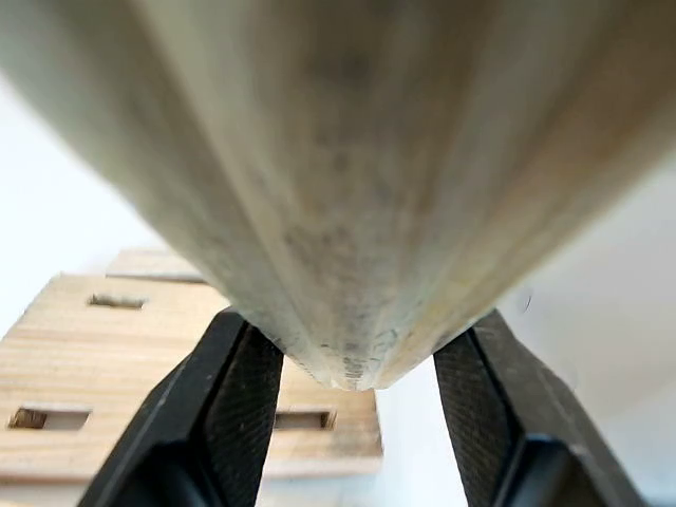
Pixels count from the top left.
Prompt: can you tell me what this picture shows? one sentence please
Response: a close-up of a long, pale, ridged object between two black gripper jaws, with a slotted wooden board on a white surface behind it.

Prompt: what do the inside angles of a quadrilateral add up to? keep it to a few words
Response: 360 degrees

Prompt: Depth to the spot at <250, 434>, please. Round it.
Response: It's 0.07 m away.

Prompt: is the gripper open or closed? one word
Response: open

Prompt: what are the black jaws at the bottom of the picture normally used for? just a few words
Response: gripping and holding things

